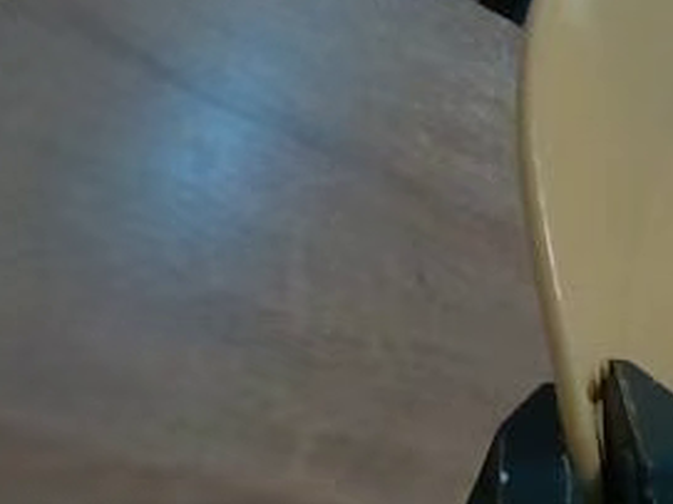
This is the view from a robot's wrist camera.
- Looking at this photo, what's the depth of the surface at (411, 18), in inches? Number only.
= 19.6
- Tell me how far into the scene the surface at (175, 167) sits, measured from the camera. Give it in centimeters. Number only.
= 29.2
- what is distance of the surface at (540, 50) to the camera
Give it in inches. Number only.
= 3.9
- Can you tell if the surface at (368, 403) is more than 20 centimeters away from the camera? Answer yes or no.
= Yes
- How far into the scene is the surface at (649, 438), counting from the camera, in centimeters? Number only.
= 8.2
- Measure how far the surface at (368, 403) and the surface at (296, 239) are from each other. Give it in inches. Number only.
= 2.4
